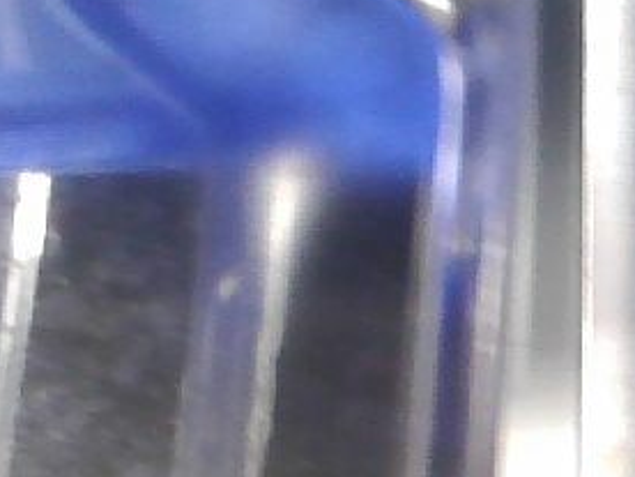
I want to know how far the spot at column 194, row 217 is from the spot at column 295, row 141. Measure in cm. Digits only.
2.3
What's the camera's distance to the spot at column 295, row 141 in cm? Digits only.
20.6
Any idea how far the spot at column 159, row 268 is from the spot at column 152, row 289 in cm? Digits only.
0.4
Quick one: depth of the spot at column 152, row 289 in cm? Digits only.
20.7
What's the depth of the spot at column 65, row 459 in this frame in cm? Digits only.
20.4
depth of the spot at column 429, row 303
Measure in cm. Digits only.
19.8
